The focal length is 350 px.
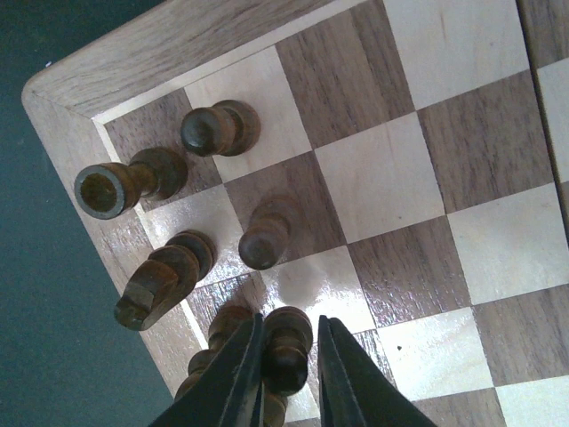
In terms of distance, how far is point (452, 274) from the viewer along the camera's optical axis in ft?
0.340

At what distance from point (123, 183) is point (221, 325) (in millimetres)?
56

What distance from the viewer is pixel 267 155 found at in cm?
10.3

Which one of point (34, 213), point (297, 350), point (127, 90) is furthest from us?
point (34, 213)

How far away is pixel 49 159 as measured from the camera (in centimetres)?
14.3

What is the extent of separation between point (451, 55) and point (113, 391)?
0.200 m

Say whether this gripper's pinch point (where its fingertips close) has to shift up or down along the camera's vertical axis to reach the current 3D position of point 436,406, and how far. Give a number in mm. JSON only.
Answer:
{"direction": "down", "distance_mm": 32}

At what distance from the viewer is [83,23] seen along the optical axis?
126 mm

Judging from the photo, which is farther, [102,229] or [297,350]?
[102,229]

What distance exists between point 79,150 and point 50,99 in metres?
0.018

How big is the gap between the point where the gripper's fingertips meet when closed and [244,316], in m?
0.026

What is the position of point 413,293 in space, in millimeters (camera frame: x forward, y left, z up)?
(107, -41, -24)

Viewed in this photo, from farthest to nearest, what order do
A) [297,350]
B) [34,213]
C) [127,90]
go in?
[34,213], [127,90], [297,350]

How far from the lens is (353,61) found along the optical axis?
0.304ft

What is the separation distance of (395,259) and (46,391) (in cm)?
19.2

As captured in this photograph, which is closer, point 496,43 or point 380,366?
point 496,43

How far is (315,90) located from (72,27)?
0.098 metres

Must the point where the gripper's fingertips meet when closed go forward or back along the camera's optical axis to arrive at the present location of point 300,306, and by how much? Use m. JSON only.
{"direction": "forward", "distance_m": 0.020}

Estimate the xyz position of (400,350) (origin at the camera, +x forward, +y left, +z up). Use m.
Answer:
(0.114, -0.039, -0.045)

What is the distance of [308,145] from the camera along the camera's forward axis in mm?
101

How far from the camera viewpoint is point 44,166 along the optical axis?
0.474ft

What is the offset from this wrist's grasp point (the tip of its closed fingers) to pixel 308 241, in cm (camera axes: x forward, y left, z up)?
(1.3, -0.6, 2.5)

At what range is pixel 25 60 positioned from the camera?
0.133 m

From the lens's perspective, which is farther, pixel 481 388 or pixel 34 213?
pixel 34 213

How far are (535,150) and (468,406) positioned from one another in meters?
0.085

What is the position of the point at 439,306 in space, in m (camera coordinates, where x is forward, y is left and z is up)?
(0.107, -0.049, -0.028)

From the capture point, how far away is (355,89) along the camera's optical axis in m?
0.094
